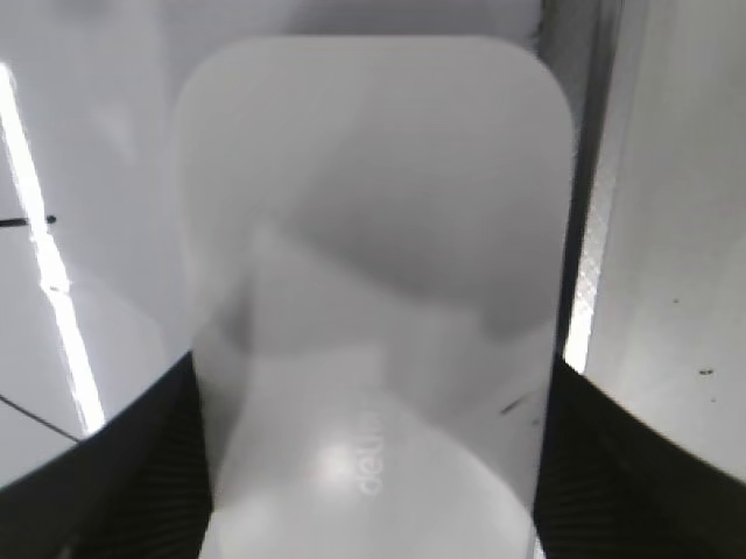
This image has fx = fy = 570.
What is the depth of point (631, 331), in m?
0.142
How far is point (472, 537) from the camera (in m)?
0.107
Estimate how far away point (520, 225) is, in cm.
9.0
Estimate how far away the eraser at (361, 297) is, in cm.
9.4
